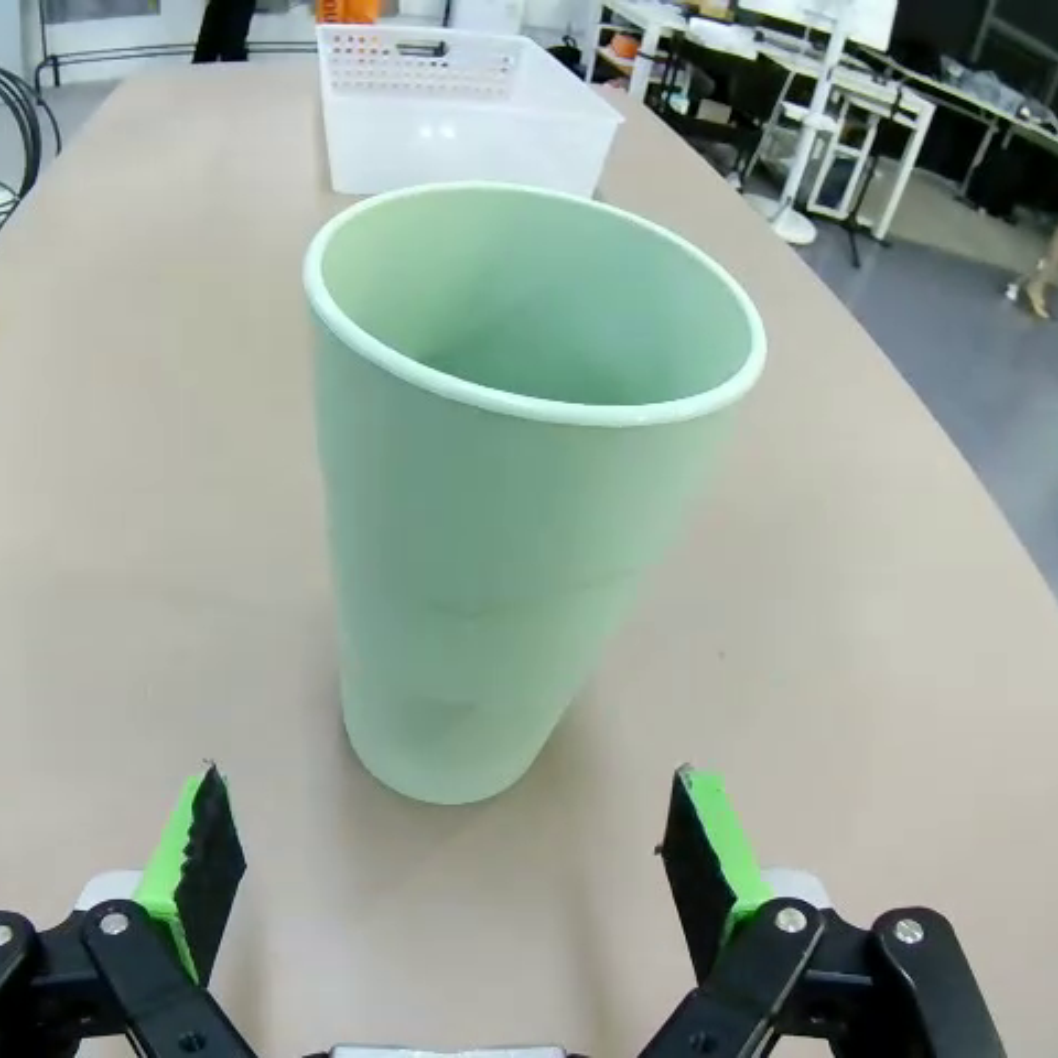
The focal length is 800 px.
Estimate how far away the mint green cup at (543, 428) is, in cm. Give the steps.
True span: about 12.6 cm
Endpoints: (524, 189), (567, 705)
Apparent span = sqrt((567 - 524)^2 + (705 - 189)^2) = 518 px
Distance = focal length * true span / apparent span = 800 * 12.6 / 518 = 19.5 cm
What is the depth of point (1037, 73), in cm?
334.9
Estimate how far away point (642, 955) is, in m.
0.210
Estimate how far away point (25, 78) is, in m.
3.051
